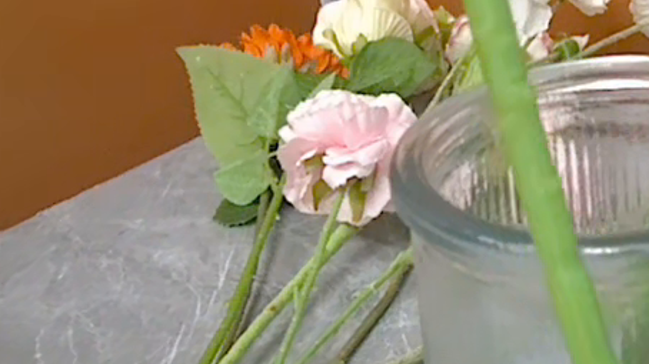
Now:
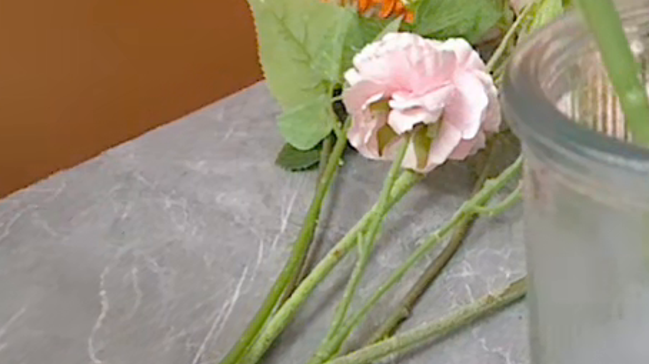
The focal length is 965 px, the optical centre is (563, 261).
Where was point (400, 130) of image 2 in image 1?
[335, 185]
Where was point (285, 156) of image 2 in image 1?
[222, 212]
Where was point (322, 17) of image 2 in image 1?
[258, 74]
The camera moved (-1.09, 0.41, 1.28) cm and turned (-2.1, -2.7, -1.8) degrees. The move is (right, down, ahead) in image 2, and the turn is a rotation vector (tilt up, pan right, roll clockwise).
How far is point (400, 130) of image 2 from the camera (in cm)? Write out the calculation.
In image 1: (335, 185)
Lens distortion: small, but non-square pixels can throw off triangulation
Depth ≈ 48.9 cm
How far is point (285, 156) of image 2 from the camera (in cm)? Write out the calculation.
In image 1: (222, 212)
Lens distortion: small, but non-square pixels can throw off triangulation
Depth ≈ 58.8 cm
